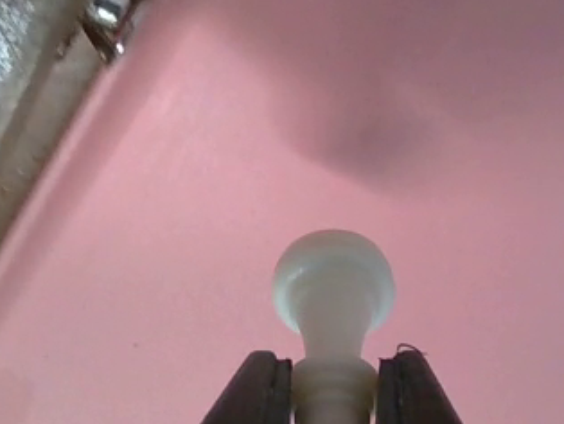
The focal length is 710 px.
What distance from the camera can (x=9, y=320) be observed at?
0.153 metres

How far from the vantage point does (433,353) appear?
16.7cm

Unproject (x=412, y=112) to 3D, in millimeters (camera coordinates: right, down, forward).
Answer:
(24, -19, 129)

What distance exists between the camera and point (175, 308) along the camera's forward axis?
0.504 ft

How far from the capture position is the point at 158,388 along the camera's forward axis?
0.168m

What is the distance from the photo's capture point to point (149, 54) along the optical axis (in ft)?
0.380

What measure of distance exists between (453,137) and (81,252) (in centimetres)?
7.6

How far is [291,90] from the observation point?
125 mm

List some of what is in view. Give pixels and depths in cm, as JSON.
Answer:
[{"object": "pink tray", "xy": [561, 70], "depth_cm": 12.5}, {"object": "small metal clasp", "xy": [112, 11], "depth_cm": 10.2}, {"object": "cream-white pawn", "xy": [331, 297], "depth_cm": 11.2}]

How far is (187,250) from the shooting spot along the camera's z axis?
0.474 feet

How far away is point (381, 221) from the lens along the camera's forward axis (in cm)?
14.3

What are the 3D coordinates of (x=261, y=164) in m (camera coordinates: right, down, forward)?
(-0.004, -0.009, 0.133)

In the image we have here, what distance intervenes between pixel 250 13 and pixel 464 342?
0.307 feet

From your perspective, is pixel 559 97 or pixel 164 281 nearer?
pixel 559 97

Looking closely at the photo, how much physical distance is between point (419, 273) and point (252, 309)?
0.037 meters

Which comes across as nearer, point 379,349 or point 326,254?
point 326,254

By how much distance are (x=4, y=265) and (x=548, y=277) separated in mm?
112
